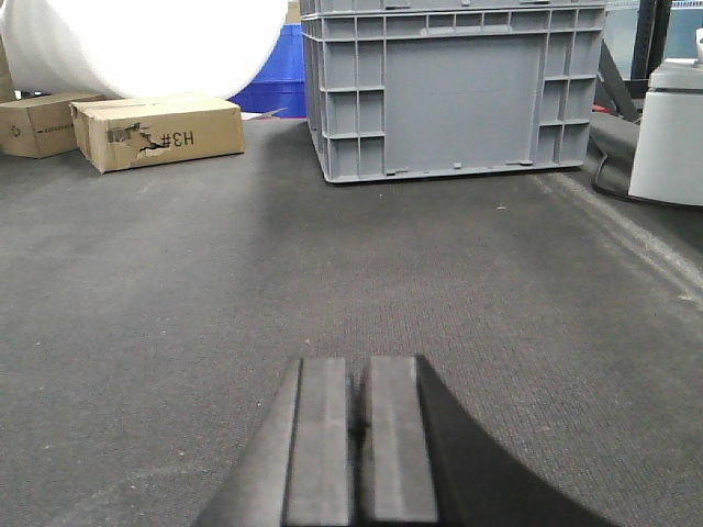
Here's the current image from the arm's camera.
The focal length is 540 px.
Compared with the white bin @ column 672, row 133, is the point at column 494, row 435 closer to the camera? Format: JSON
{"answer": true}
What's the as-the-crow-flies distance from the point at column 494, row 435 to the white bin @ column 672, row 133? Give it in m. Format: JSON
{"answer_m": 0.472}
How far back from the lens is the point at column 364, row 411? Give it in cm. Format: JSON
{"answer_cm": 9.1}
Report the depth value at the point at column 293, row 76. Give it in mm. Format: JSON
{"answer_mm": 1543}
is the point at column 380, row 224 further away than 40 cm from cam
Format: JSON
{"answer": true}
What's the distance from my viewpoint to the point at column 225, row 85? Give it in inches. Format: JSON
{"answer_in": 48.8}
